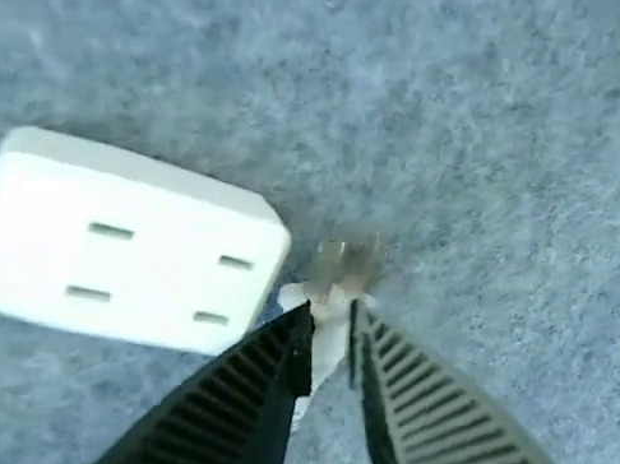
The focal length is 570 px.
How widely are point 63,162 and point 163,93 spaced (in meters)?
0.03

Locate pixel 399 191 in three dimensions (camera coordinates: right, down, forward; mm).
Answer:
(21, -9, 132)

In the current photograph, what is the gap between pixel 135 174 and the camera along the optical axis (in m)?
0.10

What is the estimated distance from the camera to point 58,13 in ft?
0.32

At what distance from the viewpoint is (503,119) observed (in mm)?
134

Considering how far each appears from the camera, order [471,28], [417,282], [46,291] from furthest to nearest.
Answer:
[417,282], [471,28], [46,291]

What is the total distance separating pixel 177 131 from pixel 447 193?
0.211 feet

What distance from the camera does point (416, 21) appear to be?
0.381ft

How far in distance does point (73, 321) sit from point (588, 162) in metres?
0.13

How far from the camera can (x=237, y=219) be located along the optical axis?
0.10 metres

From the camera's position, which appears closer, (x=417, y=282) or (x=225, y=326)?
(x=225, y=326)

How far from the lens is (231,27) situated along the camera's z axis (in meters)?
0.10

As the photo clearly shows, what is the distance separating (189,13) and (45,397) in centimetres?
8.4

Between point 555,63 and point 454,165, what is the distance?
33mm

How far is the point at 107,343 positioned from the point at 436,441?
7.3cm

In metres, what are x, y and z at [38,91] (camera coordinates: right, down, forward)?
(-0.045, -0.024, 0.100)

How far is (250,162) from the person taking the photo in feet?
0.39

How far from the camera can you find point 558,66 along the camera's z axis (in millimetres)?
132

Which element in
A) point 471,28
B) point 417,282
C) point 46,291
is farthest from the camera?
point 417,282

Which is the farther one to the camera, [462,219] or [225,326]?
[462,219]

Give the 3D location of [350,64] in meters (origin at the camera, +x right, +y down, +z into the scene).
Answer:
(0.008, -0.033, 0.115)

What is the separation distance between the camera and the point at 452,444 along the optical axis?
0.09 meters
